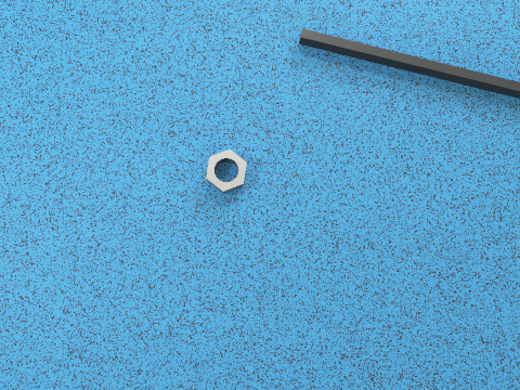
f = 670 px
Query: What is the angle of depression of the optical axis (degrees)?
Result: approx. 81 degrees
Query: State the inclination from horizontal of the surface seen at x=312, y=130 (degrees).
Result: approx. 0 degrees
